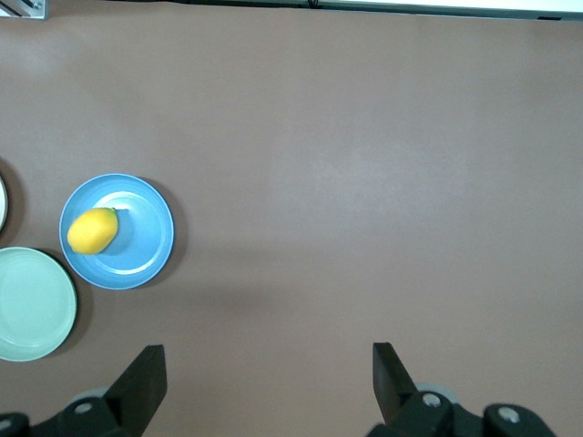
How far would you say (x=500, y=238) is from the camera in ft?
1.97

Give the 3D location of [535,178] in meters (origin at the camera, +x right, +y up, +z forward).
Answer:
(0.411, 0.070, 0.594)

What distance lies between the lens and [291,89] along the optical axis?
60.6cm

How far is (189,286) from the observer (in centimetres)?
62.2

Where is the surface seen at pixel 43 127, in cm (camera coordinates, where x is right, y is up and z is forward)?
(-44.8, 16.6, 62.4)

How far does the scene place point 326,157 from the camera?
60.7 centimetres

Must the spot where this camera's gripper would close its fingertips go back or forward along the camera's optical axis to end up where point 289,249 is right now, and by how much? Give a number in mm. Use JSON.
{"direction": "forward", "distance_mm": 450}

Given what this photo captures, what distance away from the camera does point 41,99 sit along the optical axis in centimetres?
62.3

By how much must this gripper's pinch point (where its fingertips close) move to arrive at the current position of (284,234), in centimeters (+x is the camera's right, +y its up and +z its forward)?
(-0.5, 3.5, 45.0)

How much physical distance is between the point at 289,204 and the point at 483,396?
0.47 metres

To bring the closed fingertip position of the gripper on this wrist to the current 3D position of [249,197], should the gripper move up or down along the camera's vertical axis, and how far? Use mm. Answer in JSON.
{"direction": "up", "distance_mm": 99}

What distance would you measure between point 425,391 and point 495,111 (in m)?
0.62

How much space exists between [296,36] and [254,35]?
2.85 inches

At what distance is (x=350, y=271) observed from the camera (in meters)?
0.61

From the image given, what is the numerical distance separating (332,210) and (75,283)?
18.78 inches

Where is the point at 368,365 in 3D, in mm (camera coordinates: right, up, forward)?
(130, -255, 613)

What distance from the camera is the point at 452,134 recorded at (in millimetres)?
598

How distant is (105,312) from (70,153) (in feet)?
0.96

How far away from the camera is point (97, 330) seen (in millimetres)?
629

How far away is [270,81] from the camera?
0.61 meters

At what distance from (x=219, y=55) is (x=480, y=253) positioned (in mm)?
564

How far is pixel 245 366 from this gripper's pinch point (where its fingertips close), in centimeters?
50.5
